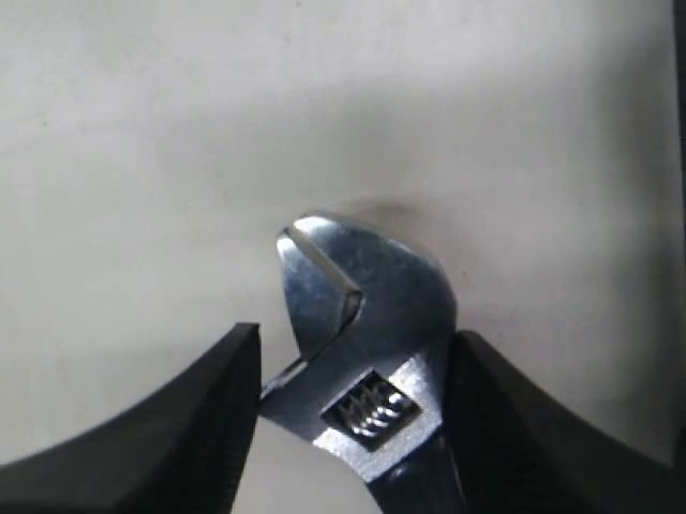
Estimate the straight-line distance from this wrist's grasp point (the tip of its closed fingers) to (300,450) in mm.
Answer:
45

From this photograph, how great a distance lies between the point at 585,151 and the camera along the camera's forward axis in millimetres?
124

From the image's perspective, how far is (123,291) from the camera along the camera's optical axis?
0.14 metres

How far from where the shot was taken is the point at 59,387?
15.5 cm

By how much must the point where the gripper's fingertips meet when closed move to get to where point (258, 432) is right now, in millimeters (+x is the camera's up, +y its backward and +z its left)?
(-23, -32, 25)

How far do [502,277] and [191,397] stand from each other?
8.3 centimetres

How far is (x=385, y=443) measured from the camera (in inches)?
4.60

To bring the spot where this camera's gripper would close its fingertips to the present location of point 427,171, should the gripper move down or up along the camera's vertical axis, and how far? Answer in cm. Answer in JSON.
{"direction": "up", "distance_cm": 4.9}

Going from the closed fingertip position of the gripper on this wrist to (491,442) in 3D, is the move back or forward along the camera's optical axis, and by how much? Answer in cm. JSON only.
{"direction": "back", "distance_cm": 3.1}

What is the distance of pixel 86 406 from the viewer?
156 millimetres

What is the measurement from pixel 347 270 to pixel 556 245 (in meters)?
0.06

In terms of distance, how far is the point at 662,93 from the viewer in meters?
0.12

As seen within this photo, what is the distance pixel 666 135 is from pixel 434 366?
75 mm

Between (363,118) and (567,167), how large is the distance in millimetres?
49

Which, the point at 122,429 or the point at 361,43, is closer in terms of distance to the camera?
the point at 122,429

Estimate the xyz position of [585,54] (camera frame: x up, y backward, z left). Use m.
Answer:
(0.040, -0.119, -0.054)

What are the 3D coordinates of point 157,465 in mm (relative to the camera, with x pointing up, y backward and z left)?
(-27, -62, 22)

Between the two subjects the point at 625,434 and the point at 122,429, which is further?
the point at 625,434

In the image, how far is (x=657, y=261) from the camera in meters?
0.13

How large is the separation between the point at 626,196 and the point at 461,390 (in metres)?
0.06

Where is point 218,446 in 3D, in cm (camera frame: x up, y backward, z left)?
(-3.4, -8.6, 2.0)

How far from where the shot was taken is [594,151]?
124 millimetres

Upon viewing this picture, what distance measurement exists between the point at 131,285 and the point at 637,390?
0.447ft

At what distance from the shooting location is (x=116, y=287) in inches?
5.70
